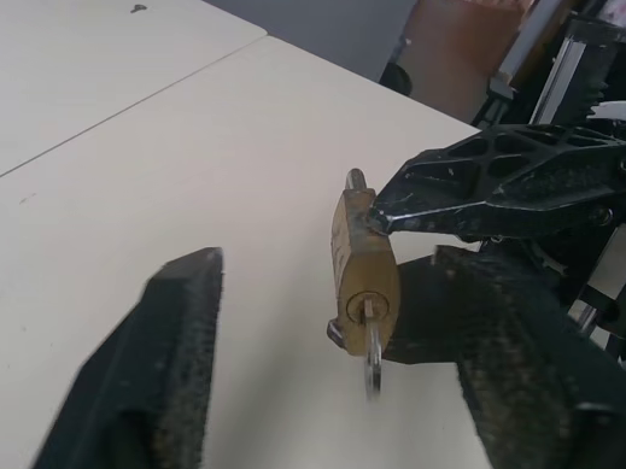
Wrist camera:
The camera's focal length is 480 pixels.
Estimate how far from the lens the spot at (396,467) is. Tell me briefly.
Answer:
Roughly 21.5 centimeters.
Pick the farther one: the spot at (546,180) or the spot at (478,297). Answer in a sentence.
Answer:
The spot at (546,180) is further.
Who is nearer to the camera, the spot at (594,293) or the spot at (374,345)? Tell me briefly.
Answer:
Should be the spot at (374,345).
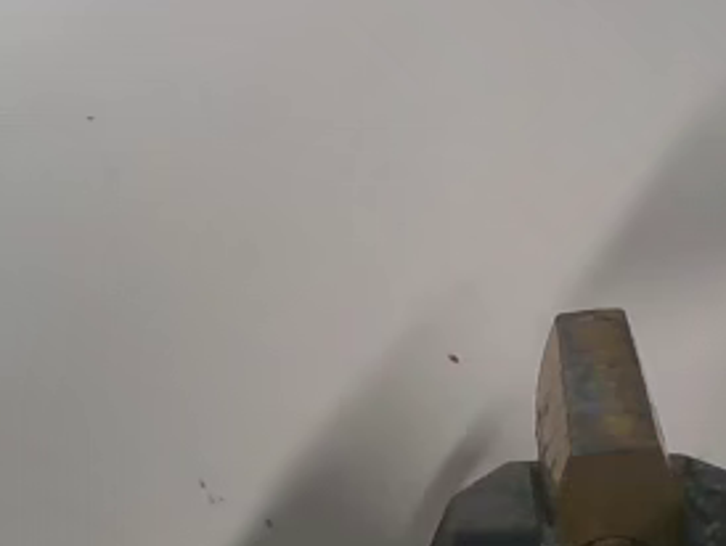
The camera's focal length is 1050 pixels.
Estimate how far from the lens the spot at (637,226) is. Tell me briefly.
Answer:
Roughly 20.0 centimeters.
Pick the farther one: the spot at (258,483) or the spot at (502,231). Answer in a sentence.
Answer:
The spot at (502,231) is further.
Who is nearer to the camera, the spot at (125,218) or the spot at (96,542)? Tell me briefly.
Answer:
Should be the spot at (96,542).
